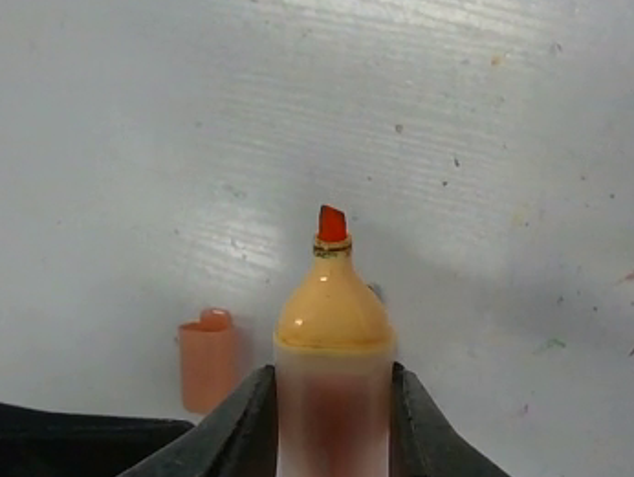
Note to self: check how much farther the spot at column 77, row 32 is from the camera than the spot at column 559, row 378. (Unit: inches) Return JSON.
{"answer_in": 2.2}
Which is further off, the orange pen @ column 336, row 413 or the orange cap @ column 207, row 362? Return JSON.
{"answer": "orange cap"}
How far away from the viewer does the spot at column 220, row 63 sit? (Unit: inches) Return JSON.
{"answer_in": 12.1}
